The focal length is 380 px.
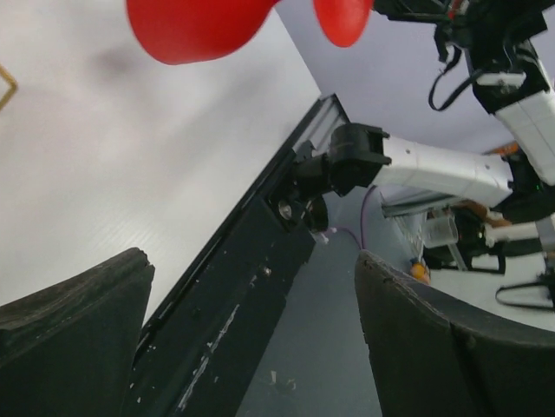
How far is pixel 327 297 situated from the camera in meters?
0.614

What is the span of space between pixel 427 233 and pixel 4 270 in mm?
936

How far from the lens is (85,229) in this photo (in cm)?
32.8

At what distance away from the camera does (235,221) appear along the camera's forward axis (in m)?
0.488

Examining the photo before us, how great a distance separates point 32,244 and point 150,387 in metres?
0.162

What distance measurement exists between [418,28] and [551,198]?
0.388 metres

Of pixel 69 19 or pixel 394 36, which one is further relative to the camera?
pixel 394 36

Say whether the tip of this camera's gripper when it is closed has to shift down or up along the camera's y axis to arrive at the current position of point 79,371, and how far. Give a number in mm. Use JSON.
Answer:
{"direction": "down", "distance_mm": 23}

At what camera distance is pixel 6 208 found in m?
0.283

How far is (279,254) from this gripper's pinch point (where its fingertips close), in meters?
0.392

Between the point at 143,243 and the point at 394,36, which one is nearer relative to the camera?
the point at 143,243

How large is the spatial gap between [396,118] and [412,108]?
3.8 centimetres

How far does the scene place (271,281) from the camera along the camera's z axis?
0.508m

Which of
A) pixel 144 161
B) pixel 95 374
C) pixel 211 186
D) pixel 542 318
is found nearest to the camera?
pixel 95 374

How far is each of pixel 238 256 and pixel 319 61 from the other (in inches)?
20.25

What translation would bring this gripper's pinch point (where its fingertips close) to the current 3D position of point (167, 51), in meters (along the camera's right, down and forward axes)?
(-0.073, -0.137, 0.134)

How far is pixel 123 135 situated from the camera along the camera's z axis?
0.386m

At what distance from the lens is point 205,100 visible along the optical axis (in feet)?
1.648

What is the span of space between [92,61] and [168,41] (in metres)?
0.157

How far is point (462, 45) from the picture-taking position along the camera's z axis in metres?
0.366

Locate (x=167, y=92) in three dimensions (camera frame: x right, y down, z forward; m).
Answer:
(-0.133, -0.140, 0.452)

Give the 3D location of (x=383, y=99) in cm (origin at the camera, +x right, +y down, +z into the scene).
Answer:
(22.4, -23.0, 80.7)

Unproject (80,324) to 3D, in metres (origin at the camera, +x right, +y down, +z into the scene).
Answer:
(-0.050, 0.029, 0.092)

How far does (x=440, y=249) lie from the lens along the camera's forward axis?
151.5cm

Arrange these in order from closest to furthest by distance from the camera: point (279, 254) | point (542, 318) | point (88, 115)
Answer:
point (88, 115)
point (279, 254)
point (542, 318)

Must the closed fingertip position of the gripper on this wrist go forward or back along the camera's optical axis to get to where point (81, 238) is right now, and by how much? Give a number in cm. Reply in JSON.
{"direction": "forward", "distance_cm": 17.4}

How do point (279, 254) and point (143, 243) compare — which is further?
point (279, 254)
